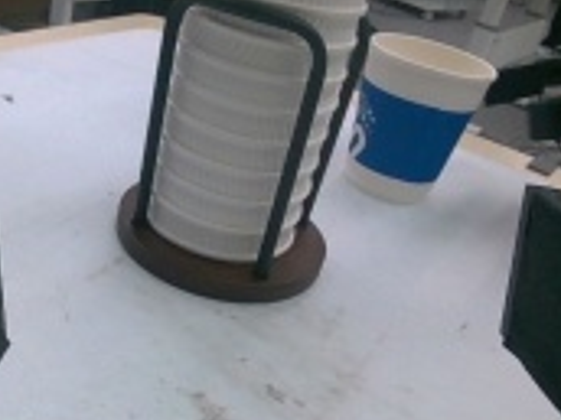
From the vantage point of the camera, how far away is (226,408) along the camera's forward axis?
263 millimetres

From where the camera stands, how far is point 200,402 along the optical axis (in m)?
0.263

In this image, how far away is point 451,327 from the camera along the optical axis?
1.173 ft

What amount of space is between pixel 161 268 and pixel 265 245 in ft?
0.161

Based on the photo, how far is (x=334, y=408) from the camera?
28.1 cm

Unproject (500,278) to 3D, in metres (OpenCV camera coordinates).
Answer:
(0.122, 0.039, 0.417)

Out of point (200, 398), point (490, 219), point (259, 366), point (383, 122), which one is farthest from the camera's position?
point (490, 219)

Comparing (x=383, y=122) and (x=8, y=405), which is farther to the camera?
(x=383, y=122)

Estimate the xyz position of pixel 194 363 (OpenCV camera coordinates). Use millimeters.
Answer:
(-35, 61, 280)

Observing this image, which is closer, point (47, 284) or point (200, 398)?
point (200, 398)

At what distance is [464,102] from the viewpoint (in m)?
0.442

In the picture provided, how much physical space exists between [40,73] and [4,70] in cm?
2.6

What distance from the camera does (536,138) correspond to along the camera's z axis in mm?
430

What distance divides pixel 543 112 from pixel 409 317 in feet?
0.511

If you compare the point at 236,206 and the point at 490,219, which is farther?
the point at 490,219

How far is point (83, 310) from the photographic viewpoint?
0.288m

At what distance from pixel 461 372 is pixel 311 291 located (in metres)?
0.077

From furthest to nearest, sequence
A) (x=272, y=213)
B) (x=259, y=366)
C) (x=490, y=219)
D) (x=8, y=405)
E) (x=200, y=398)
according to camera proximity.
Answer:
1. (x=490, y=219)
2. (x=272, y=213)
3. (x=259, y=366)
4. (x=200, y=398)
5. (x=8, y=405)

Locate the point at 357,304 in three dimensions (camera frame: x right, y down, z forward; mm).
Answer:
(36, 46, 352)

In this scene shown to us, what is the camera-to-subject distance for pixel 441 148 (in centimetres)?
45.6

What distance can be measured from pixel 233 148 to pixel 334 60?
0.056 metres

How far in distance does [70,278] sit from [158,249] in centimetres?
4.3

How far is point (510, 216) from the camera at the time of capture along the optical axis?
50.2cm
